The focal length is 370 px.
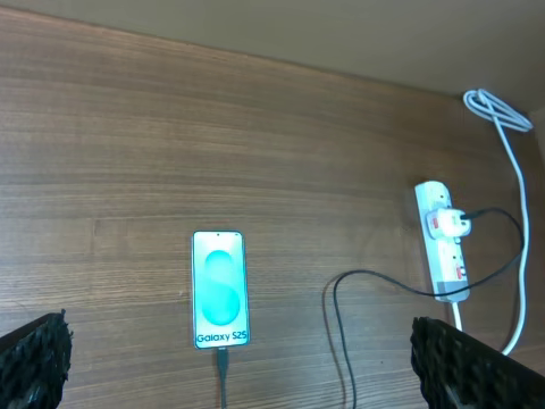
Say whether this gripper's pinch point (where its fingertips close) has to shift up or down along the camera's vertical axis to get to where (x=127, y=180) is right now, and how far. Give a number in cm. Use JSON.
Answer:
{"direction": "up", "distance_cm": 6.5}

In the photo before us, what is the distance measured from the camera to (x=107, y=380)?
391 millimetres

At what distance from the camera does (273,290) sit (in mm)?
507

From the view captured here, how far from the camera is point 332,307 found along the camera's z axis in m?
0.54

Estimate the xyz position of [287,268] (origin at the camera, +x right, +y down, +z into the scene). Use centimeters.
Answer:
(2.1, 9.1, 52.6)

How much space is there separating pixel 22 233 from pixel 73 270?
7.0 cm

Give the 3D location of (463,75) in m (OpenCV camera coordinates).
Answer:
(0.377, -0.255, 0.749)

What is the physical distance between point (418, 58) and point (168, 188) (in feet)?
1.66

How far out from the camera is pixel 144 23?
1.690 ft

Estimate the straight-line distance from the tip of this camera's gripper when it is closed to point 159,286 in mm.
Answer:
379

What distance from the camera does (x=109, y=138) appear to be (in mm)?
468

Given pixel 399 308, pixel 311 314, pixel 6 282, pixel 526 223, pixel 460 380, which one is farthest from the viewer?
pixel 526 223

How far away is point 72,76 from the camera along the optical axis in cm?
47.0

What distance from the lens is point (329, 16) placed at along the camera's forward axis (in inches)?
21.66

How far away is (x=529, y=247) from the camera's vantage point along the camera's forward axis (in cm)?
77.7

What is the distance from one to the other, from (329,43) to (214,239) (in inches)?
14.78

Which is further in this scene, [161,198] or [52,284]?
[161,198]

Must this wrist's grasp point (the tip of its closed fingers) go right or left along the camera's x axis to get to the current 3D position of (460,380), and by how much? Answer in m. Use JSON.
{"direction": "right", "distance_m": 0.048}

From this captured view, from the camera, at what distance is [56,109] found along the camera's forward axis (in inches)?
17.68

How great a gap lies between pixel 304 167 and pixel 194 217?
0.658 ft

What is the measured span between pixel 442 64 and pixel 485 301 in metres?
0.44

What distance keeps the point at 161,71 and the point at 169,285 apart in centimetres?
30.9

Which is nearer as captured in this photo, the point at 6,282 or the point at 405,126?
the point at 6,282

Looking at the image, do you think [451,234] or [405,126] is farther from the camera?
[405,126]

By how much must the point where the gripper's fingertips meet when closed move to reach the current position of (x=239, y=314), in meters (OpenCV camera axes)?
(-0.036, 0.107, 0.375)

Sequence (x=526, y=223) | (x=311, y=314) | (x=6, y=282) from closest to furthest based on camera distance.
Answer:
(x=6, y=282)
(x=311, y=314)
(x=526, y=223)

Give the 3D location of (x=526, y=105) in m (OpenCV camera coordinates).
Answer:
(0.583, -0.229, 0.880)
